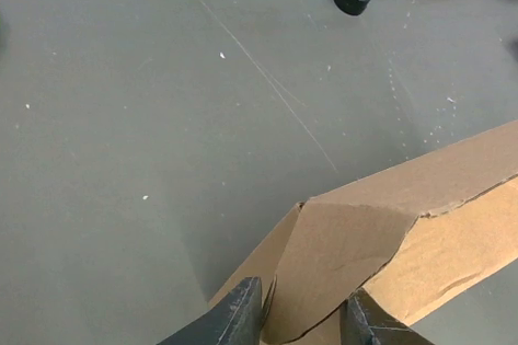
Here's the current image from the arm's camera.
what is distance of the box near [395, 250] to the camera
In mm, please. Maybe 123 mm.
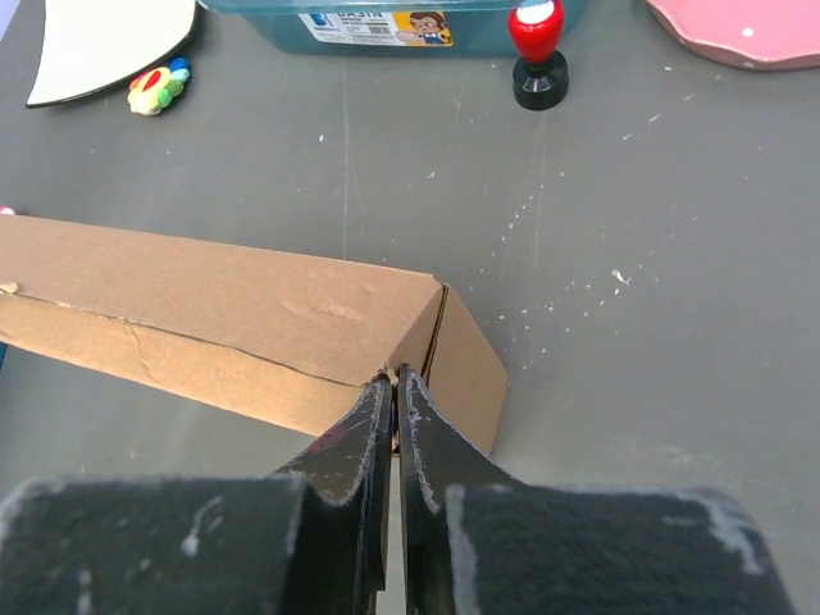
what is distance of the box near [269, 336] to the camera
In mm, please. Maybe 158 mm.
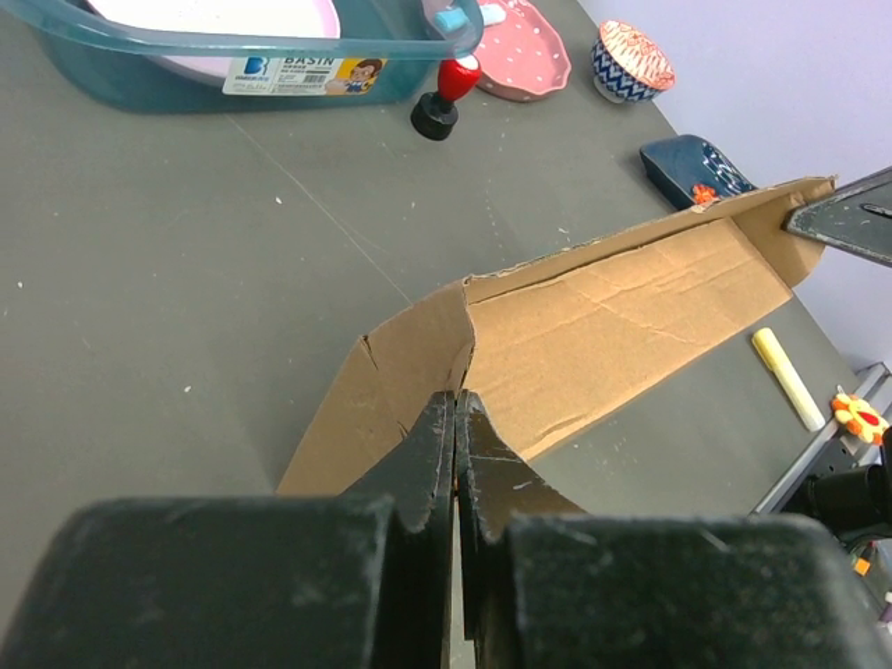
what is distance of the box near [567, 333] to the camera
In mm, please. Maybe 218 mm.
